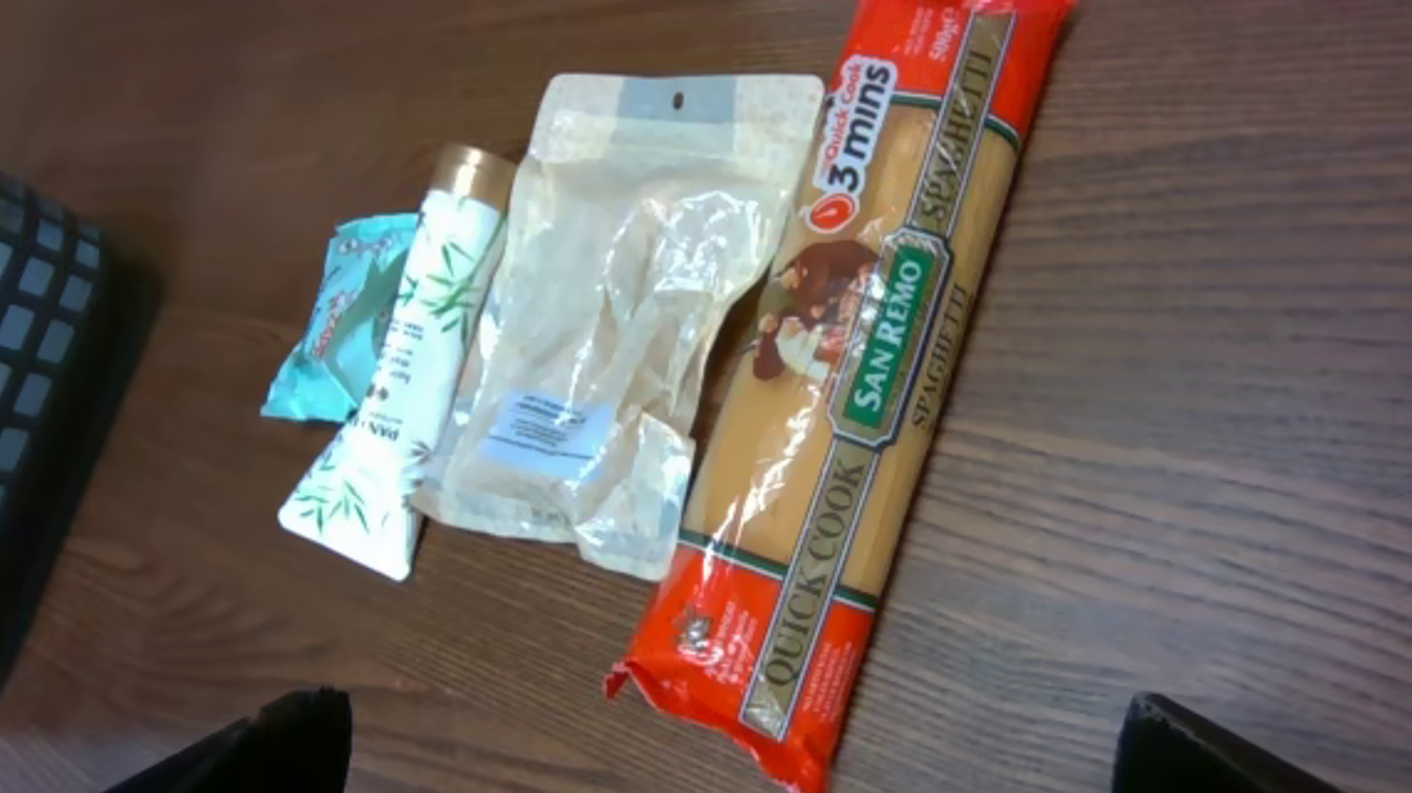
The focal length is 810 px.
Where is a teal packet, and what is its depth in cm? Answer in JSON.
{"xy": [323, 380], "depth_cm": 41.5}
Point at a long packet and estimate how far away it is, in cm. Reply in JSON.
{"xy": [746, 652], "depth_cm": 26.9}
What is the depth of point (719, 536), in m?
0.280
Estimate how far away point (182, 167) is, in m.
0.621
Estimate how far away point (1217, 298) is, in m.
0.271
